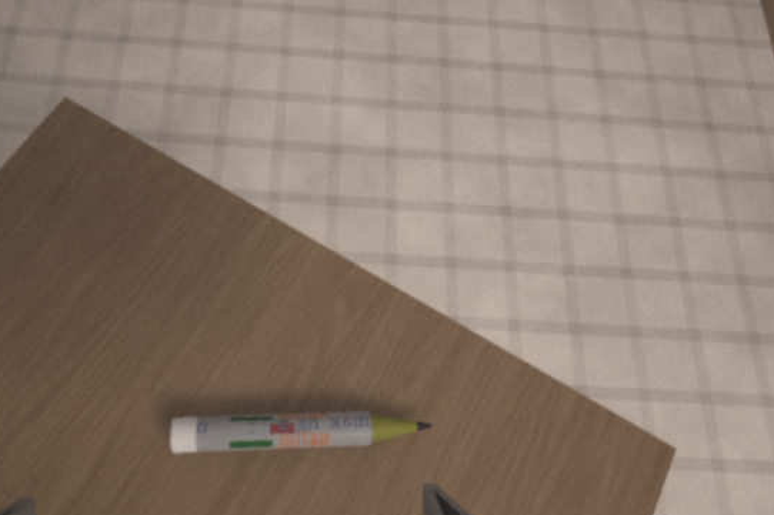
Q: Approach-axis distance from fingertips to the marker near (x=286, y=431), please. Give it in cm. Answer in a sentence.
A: Depth-wise, along the approach, the marker near (x=286, y=431) lies in front of the fingers by 8 centimetres.
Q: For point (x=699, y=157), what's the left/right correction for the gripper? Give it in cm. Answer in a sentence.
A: The horizontal offset in the image from the tool tip to point (x=699, y=157) is 24 centimetres right.
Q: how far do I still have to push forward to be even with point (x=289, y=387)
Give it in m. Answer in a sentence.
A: The along-axis distance from the fingertips to point (x=289, y=387) works out to 0.10 metres.
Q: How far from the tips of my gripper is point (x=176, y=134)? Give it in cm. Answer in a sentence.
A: The distance from the fingertips to point (x=176, y=134) is 20 centimetres.
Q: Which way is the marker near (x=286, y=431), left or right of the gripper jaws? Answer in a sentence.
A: Relative to the end effector, the marker near (x=286, y=431) falls on the right.
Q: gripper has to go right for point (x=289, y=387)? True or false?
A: True.
